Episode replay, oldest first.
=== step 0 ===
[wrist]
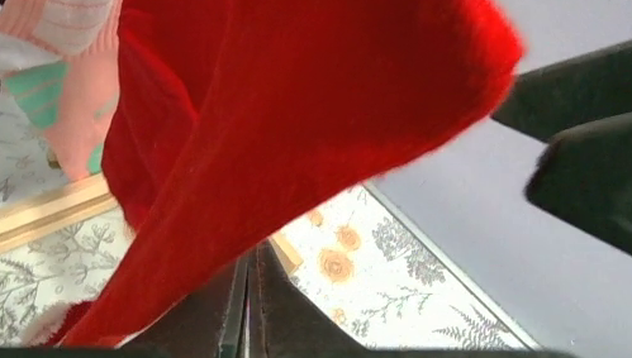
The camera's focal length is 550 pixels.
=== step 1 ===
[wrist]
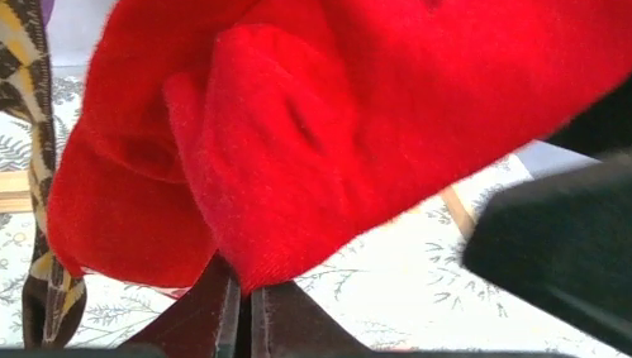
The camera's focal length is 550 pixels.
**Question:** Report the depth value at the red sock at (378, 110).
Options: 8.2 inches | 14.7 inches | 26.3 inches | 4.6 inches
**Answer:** 4.6 inches

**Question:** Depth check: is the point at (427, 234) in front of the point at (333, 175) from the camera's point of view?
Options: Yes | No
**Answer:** No

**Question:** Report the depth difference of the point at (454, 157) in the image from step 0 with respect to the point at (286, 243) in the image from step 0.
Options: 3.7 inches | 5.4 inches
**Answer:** 5.4 inches

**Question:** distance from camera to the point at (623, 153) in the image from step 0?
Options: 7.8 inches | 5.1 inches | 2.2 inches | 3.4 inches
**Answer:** 3.4 inches

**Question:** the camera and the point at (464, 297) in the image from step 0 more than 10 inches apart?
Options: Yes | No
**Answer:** Yes

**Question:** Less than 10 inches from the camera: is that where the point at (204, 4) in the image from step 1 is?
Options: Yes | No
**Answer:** Yes

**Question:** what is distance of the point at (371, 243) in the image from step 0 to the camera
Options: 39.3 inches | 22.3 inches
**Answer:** 22.3 inches

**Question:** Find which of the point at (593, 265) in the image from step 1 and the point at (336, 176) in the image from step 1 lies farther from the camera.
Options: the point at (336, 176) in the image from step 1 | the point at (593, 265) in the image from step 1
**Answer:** the point at (336, 176) in the image from step 1

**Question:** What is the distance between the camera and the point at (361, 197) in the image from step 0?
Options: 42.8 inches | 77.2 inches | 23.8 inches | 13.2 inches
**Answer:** 23.8 inches

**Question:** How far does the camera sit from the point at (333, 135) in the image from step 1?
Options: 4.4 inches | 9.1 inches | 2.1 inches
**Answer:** 4.4 inches

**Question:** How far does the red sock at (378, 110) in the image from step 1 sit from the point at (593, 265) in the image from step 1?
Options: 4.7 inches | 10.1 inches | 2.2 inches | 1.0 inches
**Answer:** 2.2 inches

